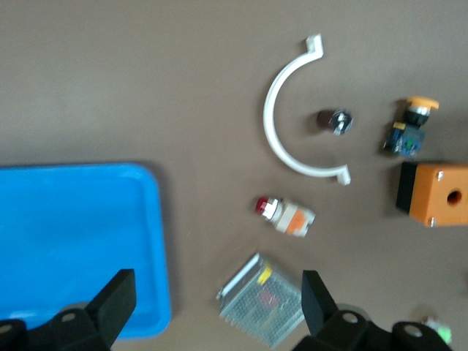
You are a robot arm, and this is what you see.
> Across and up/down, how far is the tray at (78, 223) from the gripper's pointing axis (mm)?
It's 212 mm left and 21 mm down in the gripper's frame.
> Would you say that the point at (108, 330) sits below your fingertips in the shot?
Yes.
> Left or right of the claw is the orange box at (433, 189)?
From what I can see, right.
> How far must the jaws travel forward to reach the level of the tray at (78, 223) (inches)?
Approximately 9.1 in.
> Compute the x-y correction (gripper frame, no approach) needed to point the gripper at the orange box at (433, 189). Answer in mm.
Go 269 mm right and 29 mm up.
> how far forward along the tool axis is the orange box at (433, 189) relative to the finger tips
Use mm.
210 mm forward.
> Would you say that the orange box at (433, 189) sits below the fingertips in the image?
No.
